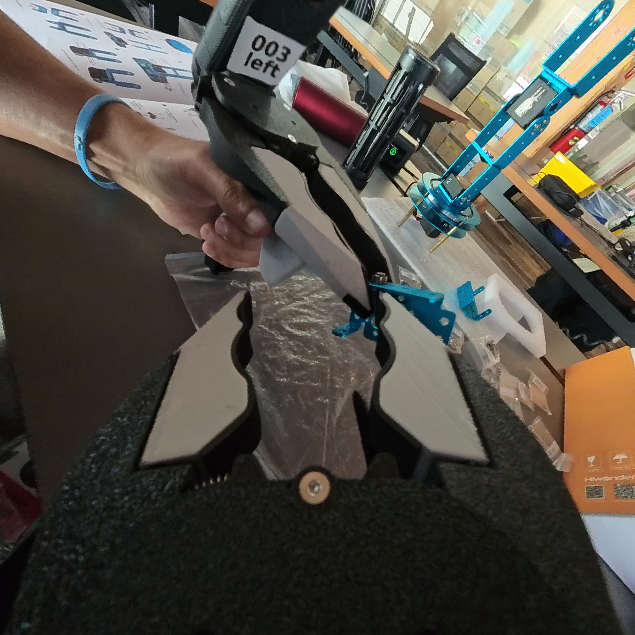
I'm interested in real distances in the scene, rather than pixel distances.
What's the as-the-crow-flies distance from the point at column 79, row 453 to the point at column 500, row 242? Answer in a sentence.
The actual distance between the point at column 79, row 453 and the point at column 500, row 242 is close to 394.0 cm.
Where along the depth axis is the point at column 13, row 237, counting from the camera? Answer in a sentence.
The depth of the point at column 13, row 237 is 18.9 cm.
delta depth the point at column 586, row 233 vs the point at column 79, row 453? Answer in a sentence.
The range offset of the point at column 586, row 233 beyond the point at column 79, row 453 is 83.4 cm.
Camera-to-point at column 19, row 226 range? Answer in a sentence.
The range from the camera to the point at column 19, row 226 is 19.5 cm.
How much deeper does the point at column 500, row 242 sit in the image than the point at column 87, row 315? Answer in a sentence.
With the point at column 87, row 315 set to zero depth, the point at column 500, row 242 sits at 299.8 cm.
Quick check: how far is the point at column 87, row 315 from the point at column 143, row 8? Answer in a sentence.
The distance from the point at column 87, row 315 to the point at column 143, row 8 is 171.8 cm.
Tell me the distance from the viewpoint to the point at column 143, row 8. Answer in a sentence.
From the lens, the point at column 143, row 8 is about 113.1 cm away.
